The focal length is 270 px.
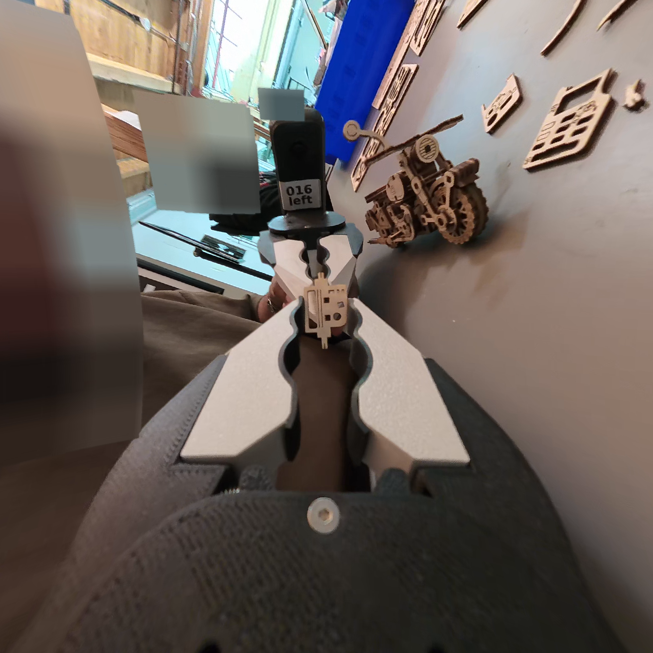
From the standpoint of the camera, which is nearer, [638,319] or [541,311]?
[638,319]

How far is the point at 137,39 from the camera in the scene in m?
3.910

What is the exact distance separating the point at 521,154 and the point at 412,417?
15.6 cm

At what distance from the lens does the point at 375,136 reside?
14.7cm

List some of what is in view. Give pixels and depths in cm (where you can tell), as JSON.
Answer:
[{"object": "blue box", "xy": [356, 70], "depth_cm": 50.8}, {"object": "grey table", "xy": [530, 318], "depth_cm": 11.2}, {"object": "slat", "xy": [322, 340]}, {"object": "built wooden motorcycle model", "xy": [427, 208], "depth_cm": 15.7}, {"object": "small flat wooden plate", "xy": [335, 311], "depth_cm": 14.8}]

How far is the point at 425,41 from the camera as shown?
34.1 centimetres

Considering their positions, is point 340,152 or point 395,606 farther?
point 340,152

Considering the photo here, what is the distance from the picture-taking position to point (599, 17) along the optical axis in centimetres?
12.5

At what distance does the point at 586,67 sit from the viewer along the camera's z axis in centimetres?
12.3

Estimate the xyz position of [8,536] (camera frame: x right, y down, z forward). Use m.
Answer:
(-0.178, 0.118, 0.153)

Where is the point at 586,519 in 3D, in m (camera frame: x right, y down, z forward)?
(0.074, 0.055, 0.078)

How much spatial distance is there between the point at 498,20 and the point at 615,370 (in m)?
0.275

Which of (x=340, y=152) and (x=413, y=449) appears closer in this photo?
(x=413, y=449)

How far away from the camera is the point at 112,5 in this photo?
3.286 metres

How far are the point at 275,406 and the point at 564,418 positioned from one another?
0.094m

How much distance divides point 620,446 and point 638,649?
0.044m

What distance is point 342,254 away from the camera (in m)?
0.204

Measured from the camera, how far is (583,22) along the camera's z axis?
0.132m
